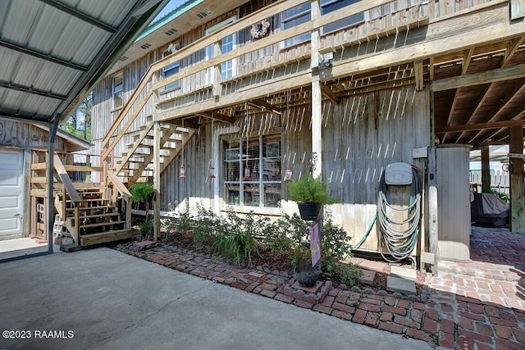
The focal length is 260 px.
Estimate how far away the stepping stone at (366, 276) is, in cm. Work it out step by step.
Opposite edges: (358, 278), (373, 281)
Actual span ≈ 21.0 cm
Span in the image = √((373 - 358)² + (281 - 278)²) = 15 px
Depth = focal length · actual span / span in the image = 260 · 21.0 / 15 = 364.0 cm
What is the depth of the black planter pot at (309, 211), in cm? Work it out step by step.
Opposite edges: (298, 208), (321, 208)
Actual span ≈ 28.1 cm
Span in the image = 321 - 298 = 23 px
Depth = focal length · actual span / span in the image = 260 · 28.1 / 23 = 317.7 cm
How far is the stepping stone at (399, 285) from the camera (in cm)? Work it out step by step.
Opposite edges: (386, 282), (416, 288)
Actual span ≈ 38.2 cm
Span in the image = √((416 - 386)² + (288 - 282)²) = 31 px
Depth = focal length · actual span / span in the image = 260 · 38.2 / 31 = 320.4 cm
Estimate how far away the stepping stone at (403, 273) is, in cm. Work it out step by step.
Opposite edges: (390, 269), (416, 275)
Actual span ≈ 39.2 cm
Span in the image = √((416 - 390)² + (275 - 269)²) = 27 px
Depth = focal length · actual span / span in the image = 260 · 39.2 / 27 = 377.5 cm
